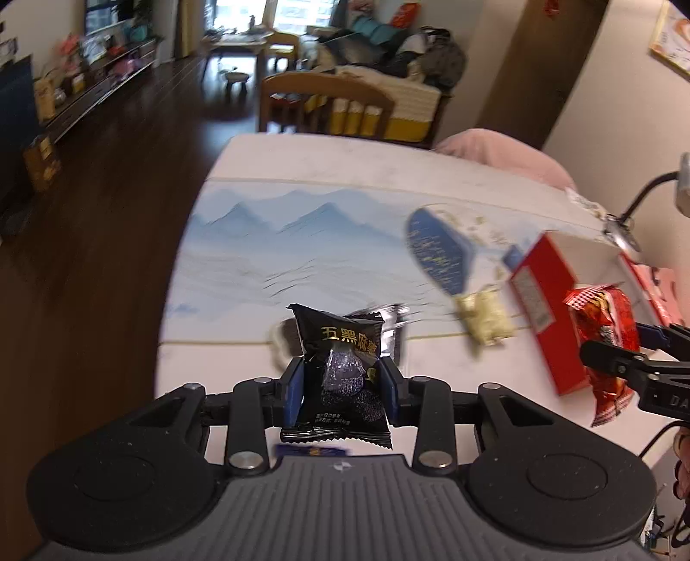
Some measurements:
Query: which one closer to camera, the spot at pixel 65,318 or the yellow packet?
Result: The yellow packet, it seems.
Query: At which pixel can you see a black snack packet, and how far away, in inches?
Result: 341,367, 5.4 in
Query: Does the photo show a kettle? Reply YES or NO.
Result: NO
